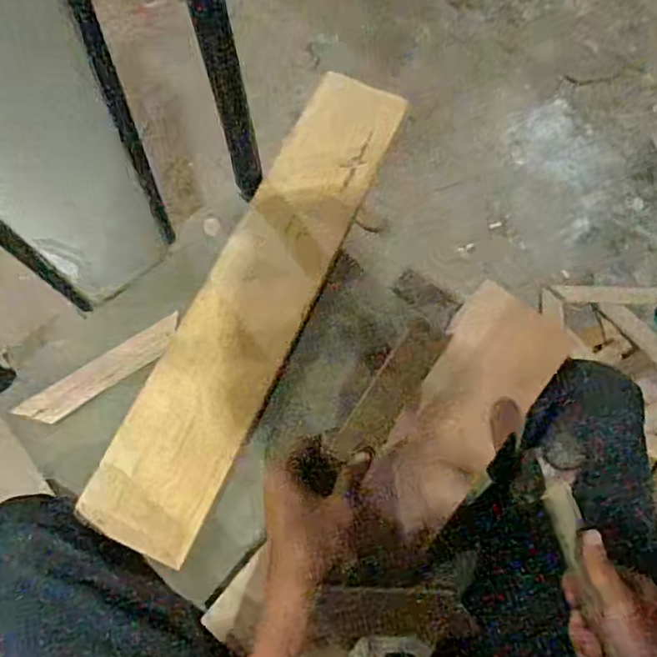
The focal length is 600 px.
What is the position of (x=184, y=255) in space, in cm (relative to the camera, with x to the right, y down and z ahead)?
(-15.7, -8.0, 65.9)

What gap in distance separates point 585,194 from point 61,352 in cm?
101.9

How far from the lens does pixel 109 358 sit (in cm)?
60.8

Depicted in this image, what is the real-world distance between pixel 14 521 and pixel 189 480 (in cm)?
14.2

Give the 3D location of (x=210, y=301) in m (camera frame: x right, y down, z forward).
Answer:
(-0.119, -0.027, 0.607)

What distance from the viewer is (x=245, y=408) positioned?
0.57 m

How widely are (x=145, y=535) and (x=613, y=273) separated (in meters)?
0.91

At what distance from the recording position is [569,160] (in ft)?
3.96

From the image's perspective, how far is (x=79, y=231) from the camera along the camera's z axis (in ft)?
1.76

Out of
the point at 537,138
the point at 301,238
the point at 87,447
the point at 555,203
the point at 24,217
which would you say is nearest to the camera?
the point at 24,217

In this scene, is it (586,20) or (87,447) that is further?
(586,20)

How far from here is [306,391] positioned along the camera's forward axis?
59.3 cm

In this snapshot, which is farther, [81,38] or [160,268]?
[160,268]

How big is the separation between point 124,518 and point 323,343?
246 mm

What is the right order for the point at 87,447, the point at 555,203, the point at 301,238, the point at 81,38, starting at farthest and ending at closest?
the point at 555,203
the point at 301,238
the point at 87,447
the point at 81,38

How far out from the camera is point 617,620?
1.257 ft

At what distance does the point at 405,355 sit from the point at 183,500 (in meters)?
0.25

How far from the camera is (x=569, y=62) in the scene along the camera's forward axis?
1358mm

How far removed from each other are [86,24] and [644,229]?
3.487ft

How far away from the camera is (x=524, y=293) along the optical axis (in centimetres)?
110.0

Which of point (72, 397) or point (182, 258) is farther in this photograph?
point (182, 258)

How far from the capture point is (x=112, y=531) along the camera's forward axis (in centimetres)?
52.7

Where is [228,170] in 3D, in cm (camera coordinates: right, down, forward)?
(-10.7, -16.9, 64.5)
